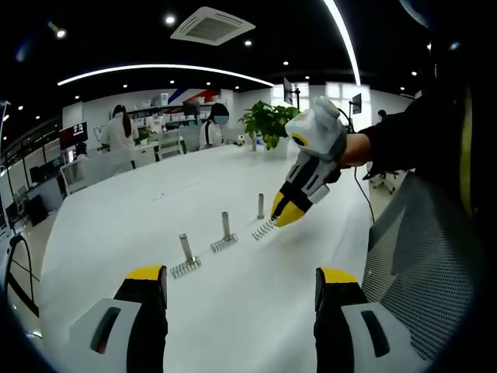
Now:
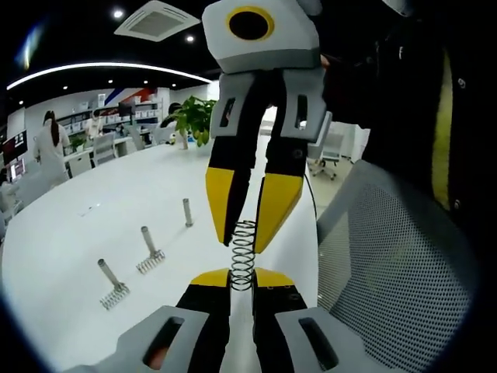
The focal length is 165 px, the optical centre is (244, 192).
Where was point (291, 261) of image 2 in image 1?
[344, 257]
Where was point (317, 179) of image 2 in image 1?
[376, 191]
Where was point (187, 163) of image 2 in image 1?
[257, 164]
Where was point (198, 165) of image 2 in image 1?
[268, 166]
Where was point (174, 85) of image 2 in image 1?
[237, 87]
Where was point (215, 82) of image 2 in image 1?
[279, 87]
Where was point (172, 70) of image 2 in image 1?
[234, 73]
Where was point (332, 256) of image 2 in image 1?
[378, 258]
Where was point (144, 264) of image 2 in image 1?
[218, 244]
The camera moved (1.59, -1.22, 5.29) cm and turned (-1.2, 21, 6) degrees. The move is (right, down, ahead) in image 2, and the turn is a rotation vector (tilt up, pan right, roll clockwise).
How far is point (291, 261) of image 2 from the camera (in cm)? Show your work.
Match in image 1: (344, 257)
Lens distortion: too large to triangulate
Estimated depth ≈ 23.9 cm
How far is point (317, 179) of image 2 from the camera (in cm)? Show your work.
Match in image 1: (376, 191)
Lens distortion: too large to triangulate
Estimated depth ≈ 307.6 cm
